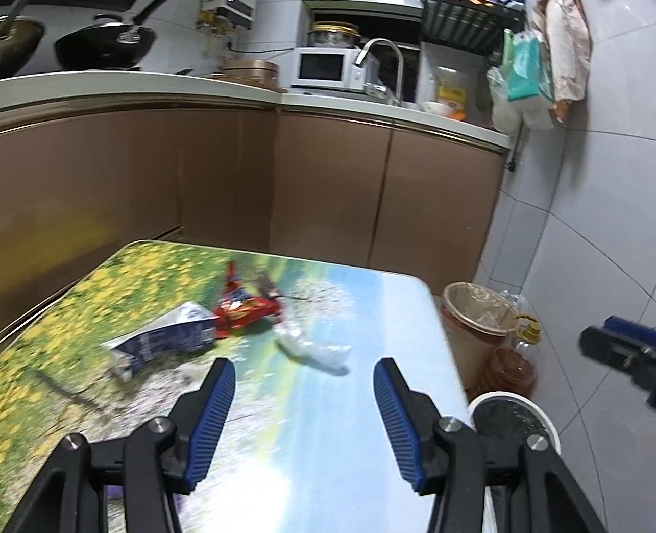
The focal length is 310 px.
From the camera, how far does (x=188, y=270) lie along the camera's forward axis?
1.600ft

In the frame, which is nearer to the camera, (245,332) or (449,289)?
(245,332)

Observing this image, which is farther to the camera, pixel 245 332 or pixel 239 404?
pixel 245 332

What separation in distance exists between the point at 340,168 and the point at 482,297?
70.5 cm

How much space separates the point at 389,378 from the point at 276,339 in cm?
28.5

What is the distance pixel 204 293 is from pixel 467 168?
1.02 metres

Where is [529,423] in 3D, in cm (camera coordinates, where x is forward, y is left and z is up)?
(53.4, -46.4, -34.2)

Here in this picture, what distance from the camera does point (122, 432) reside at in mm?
212

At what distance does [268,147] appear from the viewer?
3.743ft

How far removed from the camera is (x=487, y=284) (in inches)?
41.17

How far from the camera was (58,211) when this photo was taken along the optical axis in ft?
1.23

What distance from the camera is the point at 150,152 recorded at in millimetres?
567

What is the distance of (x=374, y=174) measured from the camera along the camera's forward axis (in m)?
1.16

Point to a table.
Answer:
(361,498)

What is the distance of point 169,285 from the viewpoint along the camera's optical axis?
43.7cm

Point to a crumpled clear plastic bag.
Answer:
(313, 346)

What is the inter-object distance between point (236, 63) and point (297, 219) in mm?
936

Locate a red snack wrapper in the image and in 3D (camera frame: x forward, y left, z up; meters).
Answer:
(243,307), at (0.361, 0.100, -0.049)

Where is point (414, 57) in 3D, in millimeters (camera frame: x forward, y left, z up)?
(1485, -525, 1214)

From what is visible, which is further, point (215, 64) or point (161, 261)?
point (215, 64)
